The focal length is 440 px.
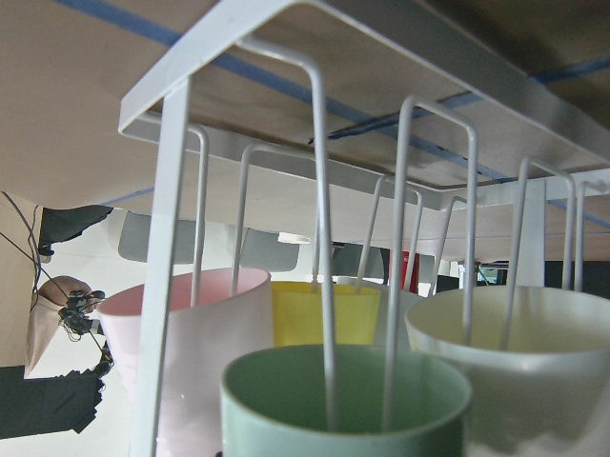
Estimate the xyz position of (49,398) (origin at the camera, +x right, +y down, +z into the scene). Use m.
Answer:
(-0.583, 0.381, 1.004)

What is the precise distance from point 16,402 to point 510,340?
43.34 inches

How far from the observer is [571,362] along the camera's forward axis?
0.427ft

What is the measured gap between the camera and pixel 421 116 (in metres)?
0.188

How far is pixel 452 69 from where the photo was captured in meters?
0.120

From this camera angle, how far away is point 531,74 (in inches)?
5.70

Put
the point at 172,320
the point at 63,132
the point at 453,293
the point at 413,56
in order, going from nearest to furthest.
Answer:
the point at 413,56 < the point at 172,320 < the point at 453,293 < the point at 63,132

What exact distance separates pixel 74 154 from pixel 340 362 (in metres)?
0.220

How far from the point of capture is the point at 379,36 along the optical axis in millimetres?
102

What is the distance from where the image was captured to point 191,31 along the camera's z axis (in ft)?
0.427

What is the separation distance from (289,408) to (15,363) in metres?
1.054

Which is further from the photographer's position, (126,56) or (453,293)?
(453,293)

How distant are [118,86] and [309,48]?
3.31 inches

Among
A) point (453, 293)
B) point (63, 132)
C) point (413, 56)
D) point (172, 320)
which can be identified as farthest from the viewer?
point (63, 132)

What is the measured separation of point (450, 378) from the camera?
13.3 cm

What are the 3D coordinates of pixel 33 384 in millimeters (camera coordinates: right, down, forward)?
(-608, 343, 988)

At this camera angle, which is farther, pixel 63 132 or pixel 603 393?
pixel 63 132

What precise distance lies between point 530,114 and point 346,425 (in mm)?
124

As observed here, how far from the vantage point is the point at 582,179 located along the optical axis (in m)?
0.249

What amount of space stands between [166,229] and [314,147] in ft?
0.395

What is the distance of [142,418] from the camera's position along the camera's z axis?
0.134m

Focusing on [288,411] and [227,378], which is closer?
[227,378]

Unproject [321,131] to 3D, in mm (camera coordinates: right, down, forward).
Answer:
(5, -29, 128)
